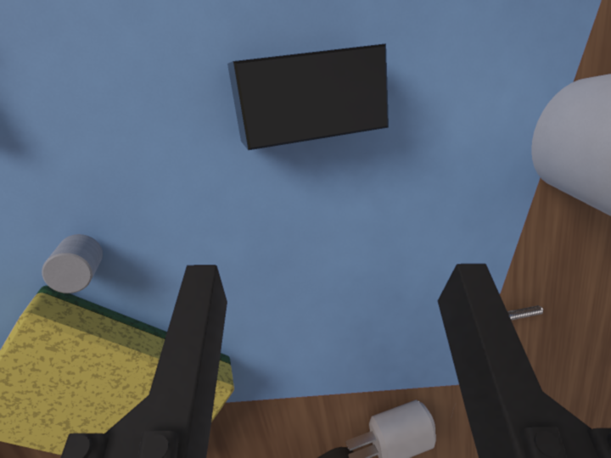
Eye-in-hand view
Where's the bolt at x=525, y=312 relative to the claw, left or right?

right

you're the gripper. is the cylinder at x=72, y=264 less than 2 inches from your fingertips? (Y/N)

N

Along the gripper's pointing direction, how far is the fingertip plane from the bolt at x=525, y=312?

2.3 inches

